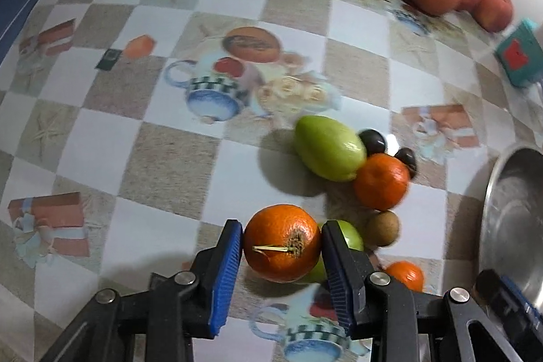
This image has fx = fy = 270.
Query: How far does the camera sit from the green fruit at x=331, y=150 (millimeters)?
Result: 170
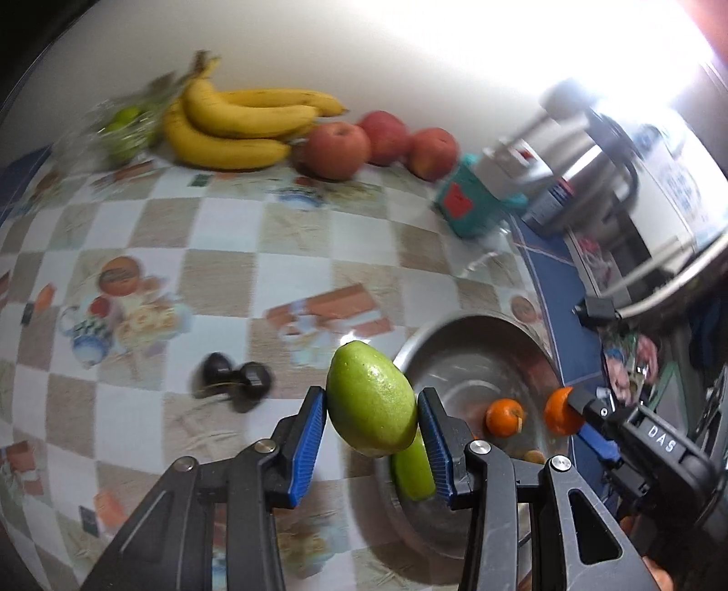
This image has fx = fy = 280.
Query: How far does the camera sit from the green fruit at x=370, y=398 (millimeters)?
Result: 105
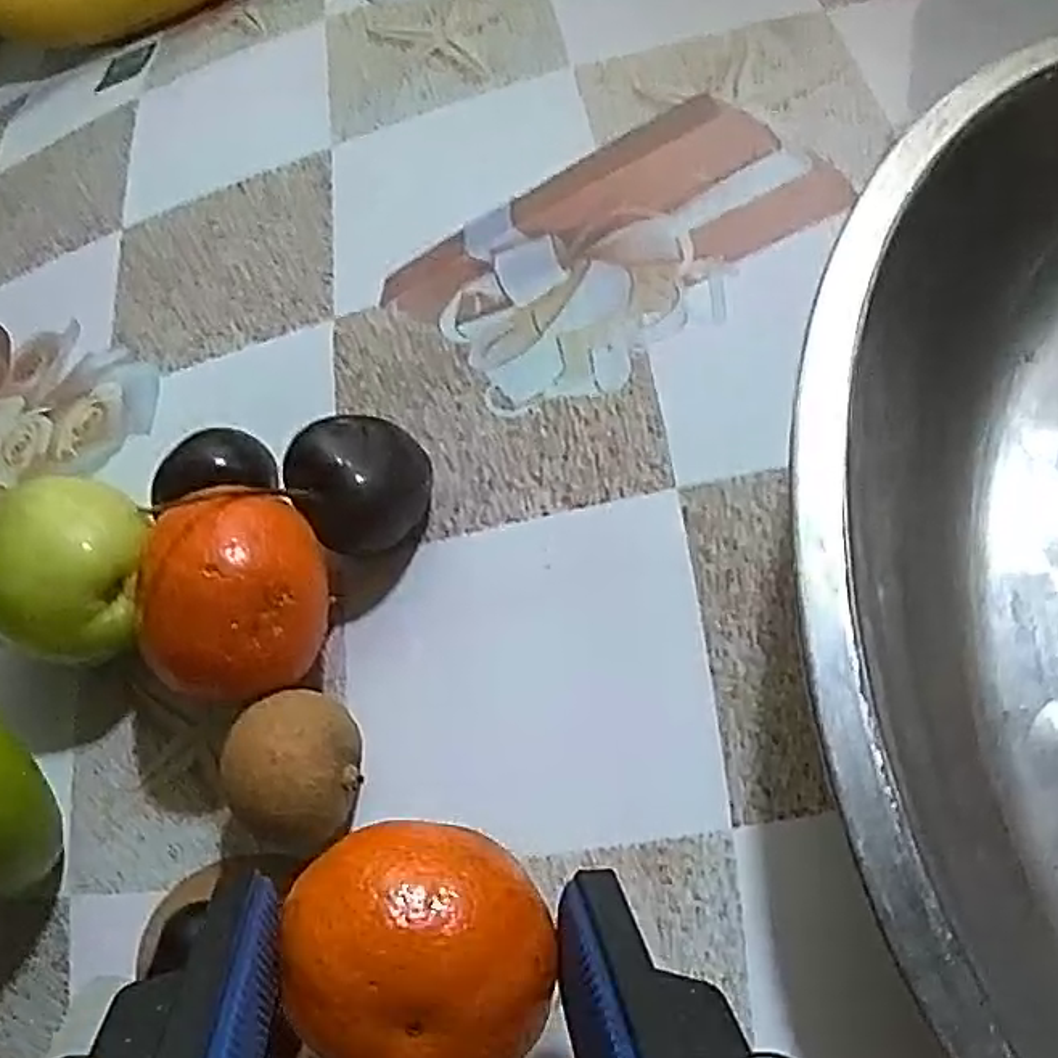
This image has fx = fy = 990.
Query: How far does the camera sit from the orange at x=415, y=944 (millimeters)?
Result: 111
